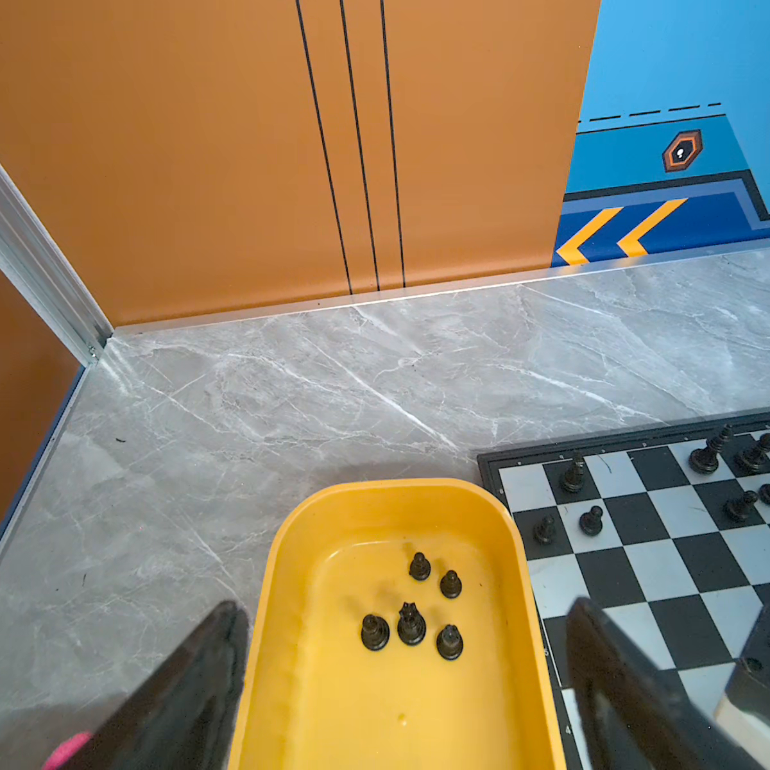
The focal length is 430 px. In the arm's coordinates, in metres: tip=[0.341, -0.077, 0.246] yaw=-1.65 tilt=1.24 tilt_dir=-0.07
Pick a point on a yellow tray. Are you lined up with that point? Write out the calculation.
Yellow tray: pixel (341, 704)
Spot straight below the gripper: (422, 754)
Offset right in the picture ≈ -0.051 m
Offset up in the picture ≈ 0.024 m
Picture right, in the arm's axes = (cos(yaw), sin(yaw)) = (cos(-1.65), sin(-1.65)) = (-0.079, -0.997)
Picture up, in the arm's axes = (-sin(yaw), cos(yaw)) = (0.997, -0.079)
Move = offset right × picture right + offset up × picture up = -0.051 × (-0.079, -0.997) + 0.024 × (0.997, -0.079) = (0.028, 0.049) m
Target = tip + move = (0.341, -0.077) + (0.028, 0.049) = (0.369, -0.028) m
Length of the move = √(0.028² + 0.049²) = 0.056 m
Lined up (within 0.02 m)? 0.056 ≥ 0.02, so no
